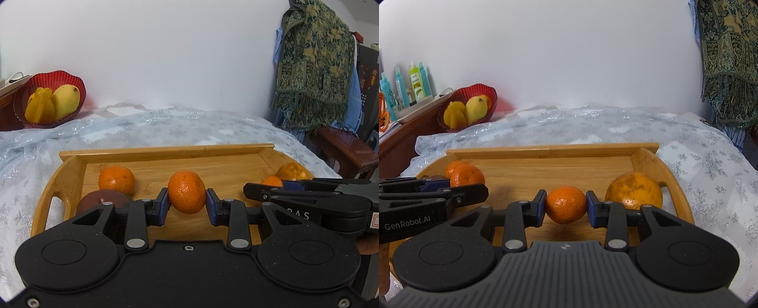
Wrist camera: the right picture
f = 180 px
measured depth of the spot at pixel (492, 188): 0.217 metres
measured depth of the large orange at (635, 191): 0.129 metres
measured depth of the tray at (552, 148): 0.252 metres
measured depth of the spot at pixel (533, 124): 0.416 metres
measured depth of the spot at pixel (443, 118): 0.460 metres
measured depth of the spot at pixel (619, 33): 0.428 metres
